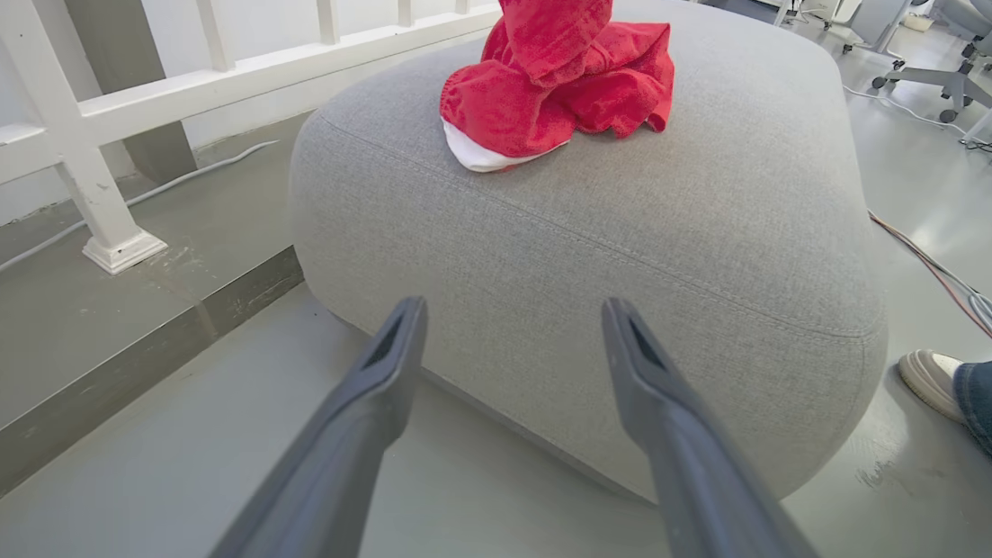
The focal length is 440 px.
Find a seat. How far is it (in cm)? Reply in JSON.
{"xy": [643, 238], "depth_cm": 31.4}
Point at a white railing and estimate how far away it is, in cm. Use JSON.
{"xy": [58, 130], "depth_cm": 43.9}
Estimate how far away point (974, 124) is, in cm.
205.7
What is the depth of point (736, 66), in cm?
55.7
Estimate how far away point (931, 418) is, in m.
0.654
